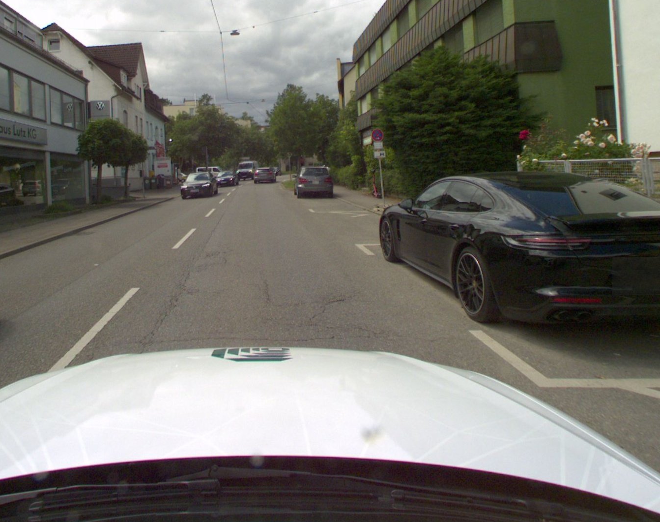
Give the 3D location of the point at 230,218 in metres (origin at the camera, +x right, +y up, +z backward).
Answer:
(-2.99, 1.21, -13.92)

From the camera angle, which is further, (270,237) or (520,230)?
(270,237)

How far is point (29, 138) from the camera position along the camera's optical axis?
18487mm

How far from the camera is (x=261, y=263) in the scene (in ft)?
24.3

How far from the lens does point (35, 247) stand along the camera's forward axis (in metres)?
9.55

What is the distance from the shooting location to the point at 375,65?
3111 cm

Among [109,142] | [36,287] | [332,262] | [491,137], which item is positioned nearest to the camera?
[36,287]

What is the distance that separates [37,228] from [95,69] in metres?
24.9

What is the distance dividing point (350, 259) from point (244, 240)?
9.10ft

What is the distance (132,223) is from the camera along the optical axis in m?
13.8

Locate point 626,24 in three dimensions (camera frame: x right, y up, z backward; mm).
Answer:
(6587, 5284, -11295)

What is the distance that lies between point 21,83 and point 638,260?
22149 mm

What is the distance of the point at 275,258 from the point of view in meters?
7.98

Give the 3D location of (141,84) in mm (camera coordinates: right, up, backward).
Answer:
(-17240, 15616, -39550)

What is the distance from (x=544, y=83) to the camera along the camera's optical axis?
51.3 ft

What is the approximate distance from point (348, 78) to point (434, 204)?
51328 millimetres

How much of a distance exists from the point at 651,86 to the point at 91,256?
1202 centimetres

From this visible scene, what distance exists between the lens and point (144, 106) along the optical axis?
40660 mm

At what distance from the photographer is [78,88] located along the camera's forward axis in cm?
2433

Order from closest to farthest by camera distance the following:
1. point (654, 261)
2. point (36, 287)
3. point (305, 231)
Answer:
point (654, 261), point (36, 287), point (305, 231)

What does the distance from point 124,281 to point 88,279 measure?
0.65 m

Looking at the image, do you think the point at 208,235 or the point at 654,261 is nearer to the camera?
the point at 654,261
